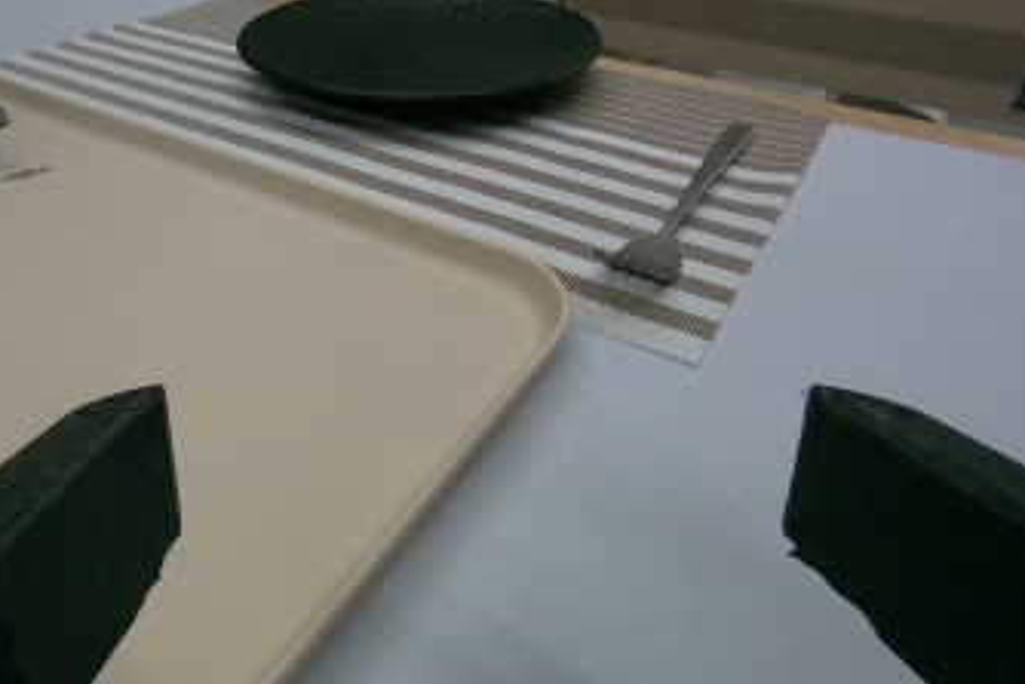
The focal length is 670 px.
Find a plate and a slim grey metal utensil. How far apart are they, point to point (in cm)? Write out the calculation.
Plate: at (369, 50), depth: about 40.0 cm
Slim grey metal utensil: at (649, 259), depth: about 24.6 cm
Gap across the image: about 18.9 cm
Depth gap = 40.0 - 24.6 = 15.4 cm
Total distance = sqrt(gap across the image^2 + depth gap^2) = sqrt(18.9^2 + 15.4^2) = 24.4 cm
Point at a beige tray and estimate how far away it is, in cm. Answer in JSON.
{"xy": [342, 332], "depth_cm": 21.5}
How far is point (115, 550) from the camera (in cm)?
7.4
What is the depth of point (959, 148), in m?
0.325
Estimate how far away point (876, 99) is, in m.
1.196
